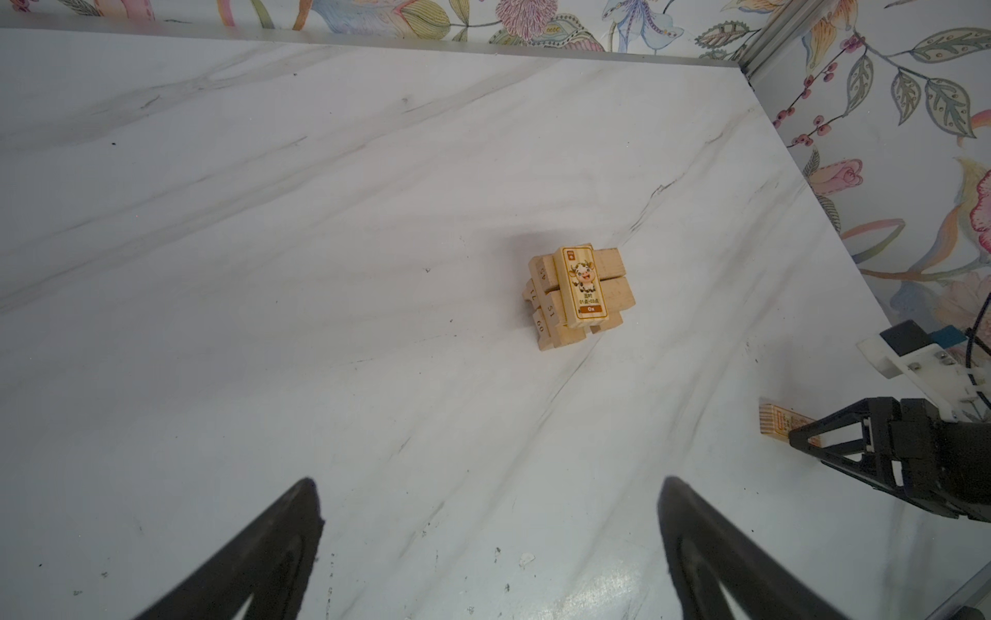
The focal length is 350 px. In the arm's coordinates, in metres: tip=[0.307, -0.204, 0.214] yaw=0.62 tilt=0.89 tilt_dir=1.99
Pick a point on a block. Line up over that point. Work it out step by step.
Block: pixel (586, 311)
Spot straight below the gripper: (424, 473)
Gap right in the picture ≈ 0.107 m
Gap up in the picture ≈ 0.105 m
Picture right, in the arm's axes = (cos(yaw), sin(yaw)) = (cos(0.62), sin(0.62)) = (0.814, 0.581)
Picture up, in the arm's axes = (-sin(yaw), cos(yaw)) = (-0.581, 0.814)
Move = gap right × picture right + gap up × picture up = 0.107 × (0.814, 0.581) + 0.105 × (-0.581, 0.814) = (0.026, 0.148) m
Goal = tip + move = (0.307, -0.204) + (0.026, 0.148) = (0.333, -0.056) m
Length of the move = √(0.026² + 0.148²) = 0.150 m
Lined up already (within 0.02 m)? 0.150 ≥ 0.02, so no
